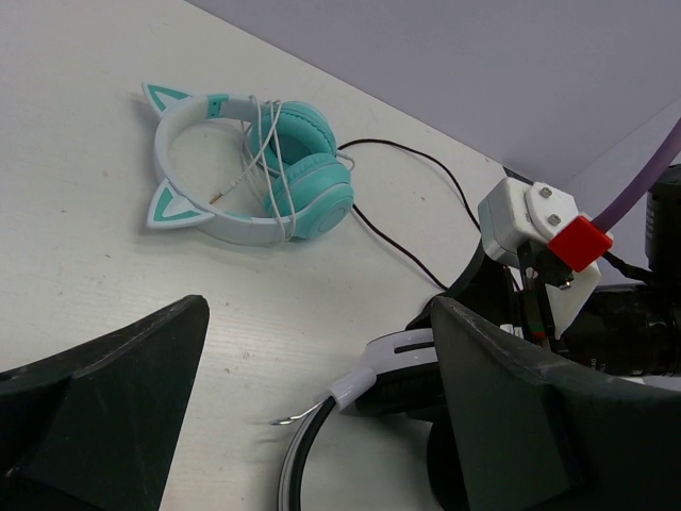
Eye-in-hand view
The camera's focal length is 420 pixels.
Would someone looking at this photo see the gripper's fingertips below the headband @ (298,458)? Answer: no
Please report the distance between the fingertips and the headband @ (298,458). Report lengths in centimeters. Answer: 15.5 centimetres
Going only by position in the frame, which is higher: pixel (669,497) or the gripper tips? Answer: the gripper tips
